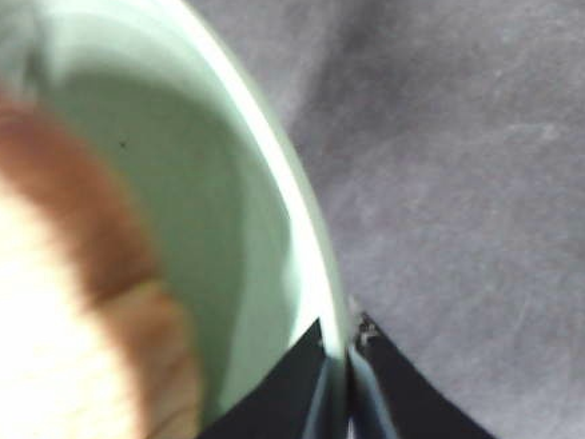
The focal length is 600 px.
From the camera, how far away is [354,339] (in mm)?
117

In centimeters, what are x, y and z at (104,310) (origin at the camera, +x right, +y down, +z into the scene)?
(-4.8, 2.3, 16.0)

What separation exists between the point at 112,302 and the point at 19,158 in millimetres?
44

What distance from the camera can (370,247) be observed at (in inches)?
11.71

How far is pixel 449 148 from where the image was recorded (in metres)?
0.286

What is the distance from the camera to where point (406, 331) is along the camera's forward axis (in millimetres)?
283

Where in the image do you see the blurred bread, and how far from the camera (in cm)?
[34, 299], 16.4 cm

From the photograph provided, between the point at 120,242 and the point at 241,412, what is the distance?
0.295 ft

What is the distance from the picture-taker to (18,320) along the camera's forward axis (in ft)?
0.553

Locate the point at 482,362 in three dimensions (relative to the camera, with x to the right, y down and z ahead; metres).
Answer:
(0.085, 0.064, 0.265)

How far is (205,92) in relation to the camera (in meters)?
0.156

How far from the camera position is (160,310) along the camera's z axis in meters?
0.171

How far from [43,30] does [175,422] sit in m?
0.121

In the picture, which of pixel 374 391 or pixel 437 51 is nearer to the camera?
pixel 374 391

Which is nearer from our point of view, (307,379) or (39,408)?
(307,379)

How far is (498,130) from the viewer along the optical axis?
27.7 centimetres

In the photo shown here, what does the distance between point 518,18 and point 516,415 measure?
18.4 cm

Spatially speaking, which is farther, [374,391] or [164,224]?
[164,224]
